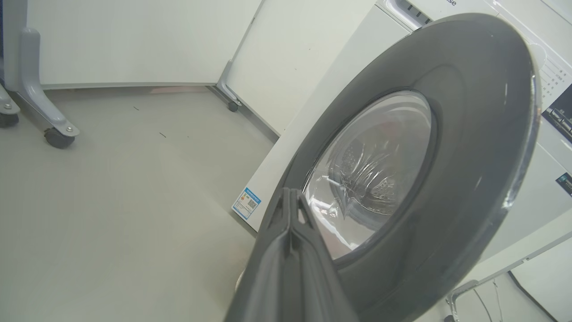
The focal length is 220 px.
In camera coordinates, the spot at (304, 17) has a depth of 100.1 cm.
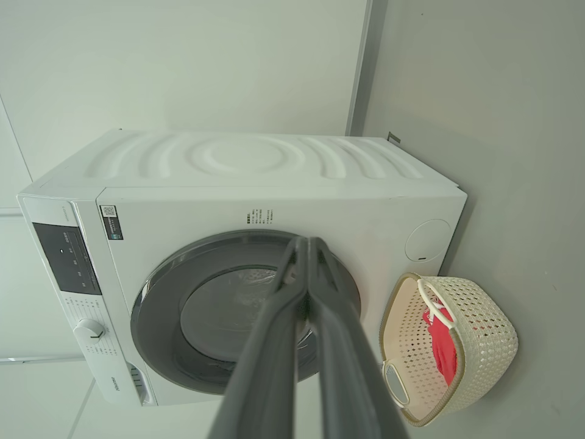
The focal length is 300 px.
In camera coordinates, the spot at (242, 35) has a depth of 91.1 cm.
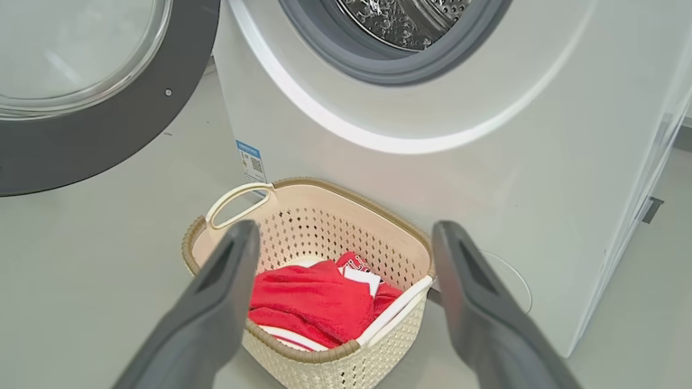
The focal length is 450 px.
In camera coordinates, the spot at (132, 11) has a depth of 49.3 cm.
